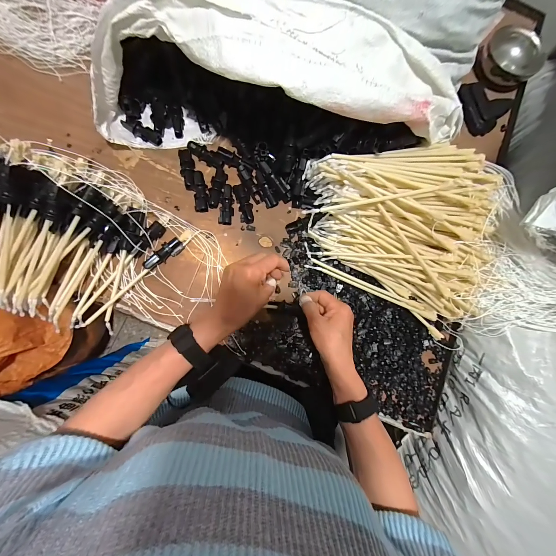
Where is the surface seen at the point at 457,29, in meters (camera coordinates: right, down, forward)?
(0.234, -0.325, 0.321)

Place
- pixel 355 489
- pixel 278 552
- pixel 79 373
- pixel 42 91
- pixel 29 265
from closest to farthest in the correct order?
pixel 278 552 < pixel 355 489 < pixel 29 265 < pixel 42 91 < pixel 79 373

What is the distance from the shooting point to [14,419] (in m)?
0.481

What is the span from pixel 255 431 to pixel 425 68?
0.483 m

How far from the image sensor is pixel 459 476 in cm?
40.7

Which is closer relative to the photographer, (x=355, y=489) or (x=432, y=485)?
(x=355, y=489)

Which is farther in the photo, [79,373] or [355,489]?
[79,373]

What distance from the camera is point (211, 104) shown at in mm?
421

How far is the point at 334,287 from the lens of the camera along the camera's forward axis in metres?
0.434

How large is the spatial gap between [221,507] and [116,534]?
0.061 meters

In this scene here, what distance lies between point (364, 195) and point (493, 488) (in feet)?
1.584

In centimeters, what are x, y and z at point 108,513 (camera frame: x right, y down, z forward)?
(-10.9, 15.2, 16.7)

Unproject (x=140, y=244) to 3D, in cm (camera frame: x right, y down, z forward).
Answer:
(-21.6, -5.4, 39.8)

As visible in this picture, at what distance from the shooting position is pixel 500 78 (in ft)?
1.617

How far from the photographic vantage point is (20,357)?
620 millimetres

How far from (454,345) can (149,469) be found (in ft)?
1.550

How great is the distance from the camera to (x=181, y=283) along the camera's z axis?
0.416m

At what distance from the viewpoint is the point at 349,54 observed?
1.003ft

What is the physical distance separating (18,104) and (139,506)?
607 millimetres

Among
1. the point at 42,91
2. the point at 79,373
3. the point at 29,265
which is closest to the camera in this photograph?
the point at 29,265

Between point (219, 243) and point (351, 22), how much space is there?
1.103 ft

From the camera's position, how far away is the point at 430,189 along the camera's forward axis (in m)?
0.364

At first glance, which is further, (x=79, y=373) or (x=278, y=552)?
(x=79, y=373)
